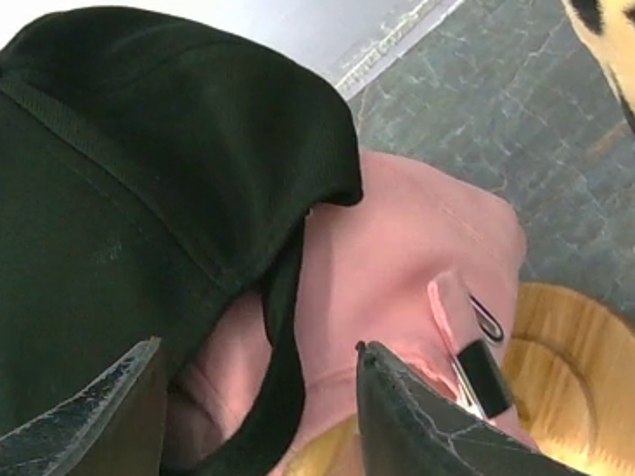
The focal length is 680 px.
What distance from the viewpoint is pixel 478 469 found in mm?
81

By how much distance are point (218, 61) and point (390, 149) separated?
1.004ft

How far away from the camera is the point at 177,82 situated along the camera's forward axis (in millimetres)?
204

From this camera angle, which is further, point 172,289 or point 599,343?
point 599,343

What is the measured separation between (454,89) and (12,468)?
44.0 centimetres

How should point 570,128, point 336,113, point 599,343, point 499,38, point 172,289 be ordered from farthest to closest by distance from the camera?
point 499,38
point 570,128
point 599,343
point 336,113
point 172,289

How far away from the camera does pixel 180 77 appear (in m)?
0.206

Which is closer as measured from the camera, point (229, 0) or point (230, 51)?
point (230, 51)

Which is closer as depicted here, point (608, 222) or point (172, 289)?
point (172, 289)

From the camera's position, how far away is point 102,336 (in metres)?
0.176

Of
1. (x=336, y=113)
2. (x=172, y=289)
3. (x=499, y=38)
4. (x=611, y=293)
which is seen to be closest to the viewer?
(x=172, y=289)

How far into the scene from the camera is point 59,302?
180 millimetres

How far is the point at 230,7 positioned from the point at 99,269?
1.153ft

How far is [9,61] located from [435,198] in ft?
0.459

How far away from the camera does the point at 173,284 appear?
0.174 meters

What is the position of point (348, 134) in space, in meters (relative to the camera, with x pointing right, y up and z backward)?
(0.009, 0.030, -0.204)

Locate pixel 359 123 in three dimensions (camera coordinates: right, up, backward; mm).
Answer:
(31, 88, -540)

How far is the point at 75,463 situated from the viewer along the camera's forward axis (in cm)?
7.9

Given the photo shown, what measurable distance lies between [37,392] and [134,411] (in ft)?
0.285

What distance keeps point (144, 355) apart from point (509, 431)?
0.103 m

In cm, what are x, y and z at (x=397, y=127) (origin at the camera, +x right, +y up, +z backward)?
(5.7, 8.0, -50.7)

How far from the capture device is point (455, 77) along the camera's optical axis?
0.479 meters

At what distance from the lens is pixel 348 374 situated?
0.176 meters
